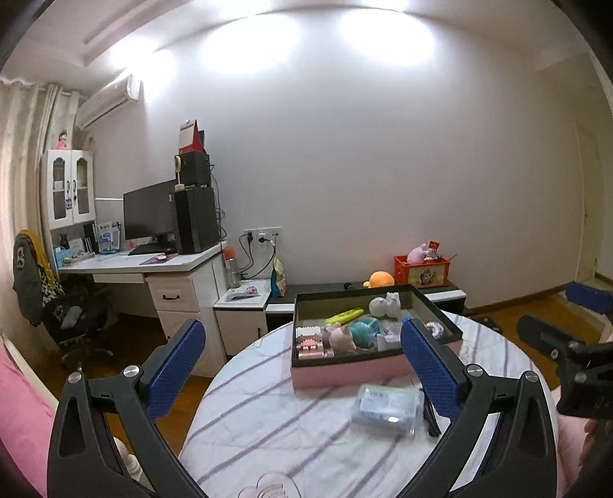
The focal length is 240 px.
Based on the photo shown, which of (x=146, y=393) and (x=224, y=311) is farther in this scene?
(x=224, y=311)

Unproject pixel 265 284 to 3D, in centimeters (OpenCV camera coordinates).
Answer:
(-22.4, 20.5, 147.1)

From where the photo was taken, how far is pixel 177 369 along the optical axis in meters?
0.08

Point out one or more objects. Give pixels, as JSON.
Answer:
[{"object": "garment", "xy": [23, 264]}]

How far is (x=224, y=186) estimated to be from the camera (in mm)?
1457

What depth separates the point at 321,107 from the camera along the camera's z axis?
1.30 m

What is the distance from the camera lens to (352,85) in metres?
1.24

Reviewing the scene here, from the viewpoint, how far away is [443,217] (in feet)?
4.57

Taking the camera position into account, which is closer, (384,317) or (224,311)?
(384,317)

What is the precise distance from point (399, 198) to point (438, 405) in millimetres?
1504

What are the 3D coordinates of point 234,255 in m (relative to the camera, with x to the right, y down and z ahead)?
(-0.414, 0.022, 1.440)

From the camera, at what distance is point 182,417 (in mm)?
879

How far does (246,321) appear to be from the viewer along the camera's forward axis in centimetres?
122.6

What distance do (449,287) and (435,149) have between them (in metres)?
0.91

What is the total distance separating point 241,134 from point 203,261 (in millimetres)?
851

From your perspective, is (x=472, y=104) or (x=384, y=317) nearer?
(x=384, y=317)

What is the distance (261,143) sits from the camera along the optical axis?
1378 mm

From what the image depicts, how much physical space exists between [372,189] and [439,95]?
0.93m
